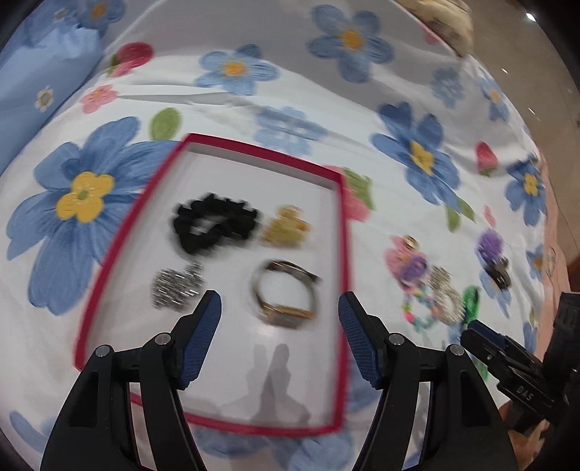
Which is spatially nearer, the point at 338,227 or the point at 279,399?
the point at 279,399

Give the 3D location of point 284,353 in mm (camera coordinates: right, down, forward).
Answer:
(4, 97, 170)

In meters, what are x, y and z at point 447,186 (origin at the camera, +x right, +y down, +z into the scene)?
(0.391, -0.121, 0.401)

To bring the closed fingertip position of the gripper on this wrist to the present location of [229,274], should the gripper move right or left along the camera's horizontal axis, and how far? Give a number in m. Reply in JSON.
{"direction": "left", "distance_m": 0.045}

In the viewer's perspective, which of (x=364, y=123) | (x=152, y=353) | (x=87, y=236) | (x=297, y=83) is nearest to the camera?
(x=152, y=353)

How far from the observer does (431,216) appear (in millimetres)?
314

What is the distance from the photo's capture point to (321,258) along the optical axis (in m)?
0.232

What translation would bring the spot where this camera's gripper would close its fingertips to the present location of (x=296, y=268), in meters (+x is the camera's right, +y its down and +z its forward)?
(0.016, -0.006, 0.077)

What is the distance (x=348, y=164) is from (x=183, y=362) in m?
0.332

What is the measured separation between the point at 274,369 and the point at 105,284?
6.29 inches

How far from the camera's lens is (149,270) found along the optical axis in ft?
0.578

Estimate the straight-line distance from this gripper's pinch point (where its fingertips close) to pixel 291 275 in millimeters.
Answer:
83

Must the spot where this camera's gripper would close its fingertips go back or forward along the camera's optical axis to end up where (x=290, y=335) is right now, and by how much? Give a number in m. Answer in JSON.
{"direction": "forward", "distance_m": 0.049}

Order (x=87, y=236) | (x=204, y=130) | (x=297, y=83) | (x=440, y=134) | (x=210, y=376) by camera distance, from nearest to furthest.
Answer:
(x=210, y=376)
(x=87, y=236)
(x=204, y=130)
(x=297, y=83)
(x=440, y=134)

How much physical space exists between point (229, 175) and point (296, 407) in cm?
25.6

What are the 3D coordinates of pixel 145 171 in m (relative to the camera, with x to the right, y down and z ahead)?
(-0.162, -0.080, 0.226)

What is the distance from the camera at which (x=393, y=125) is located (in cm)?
39.1

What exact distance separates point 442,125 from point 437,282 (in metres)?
0.410

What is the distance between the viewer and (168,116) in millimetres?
274

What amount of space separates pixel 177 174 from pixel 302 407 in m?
0.275

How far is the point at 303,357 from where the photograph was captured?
171mm

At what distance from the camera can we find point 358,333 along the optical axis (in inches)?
3.35

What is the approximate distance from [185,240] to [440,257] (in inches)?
13.46

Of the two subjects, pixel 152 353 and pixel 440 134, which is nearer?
pixel 152 353

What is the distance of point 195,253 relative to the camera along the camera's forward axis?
193 mm

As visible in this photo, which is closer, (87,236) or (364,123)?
(87,236)

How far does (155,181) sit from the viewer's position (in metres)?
0.204
